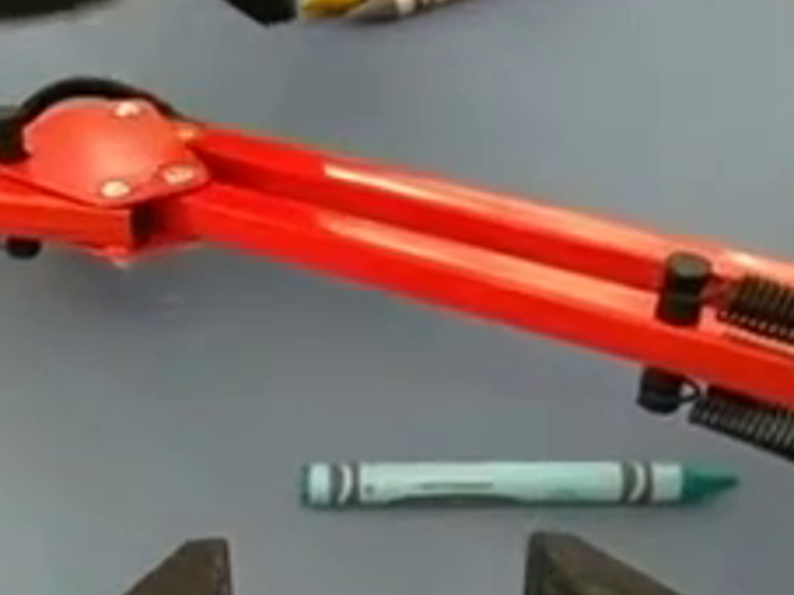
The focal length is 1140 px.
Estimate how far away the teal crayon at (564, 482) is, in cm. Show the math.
Actual size ~ 9.1 cm
Endpoints: (299, 485), (736, 481)
Size in pixels = sqrt((736 - 299)**2 + (485 - 481)**2) = 437 px
Distance = focal length * actual size / size in pixels = 1140 * 9.1 / 437 = 23.7 cm
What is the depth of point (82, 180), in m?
0.245
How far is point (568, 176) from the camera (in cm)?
28.7
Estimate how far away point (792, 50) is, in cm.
30.5
